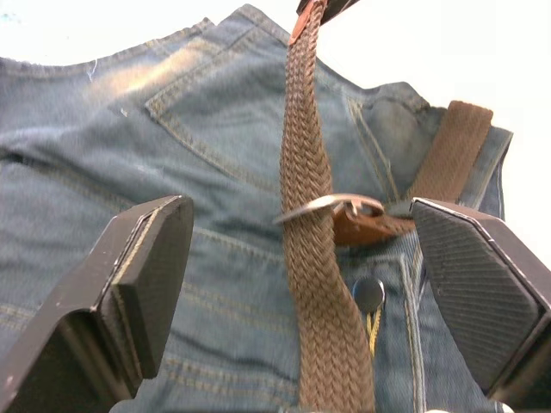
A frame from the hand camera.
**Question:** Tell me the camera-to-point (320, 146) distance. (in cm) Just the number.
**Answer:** 14.4

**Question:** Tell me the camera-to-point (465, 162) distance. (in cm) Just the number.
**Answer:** 23.8

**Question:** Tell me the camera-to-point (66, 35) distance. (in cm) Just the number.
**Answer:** 33.2

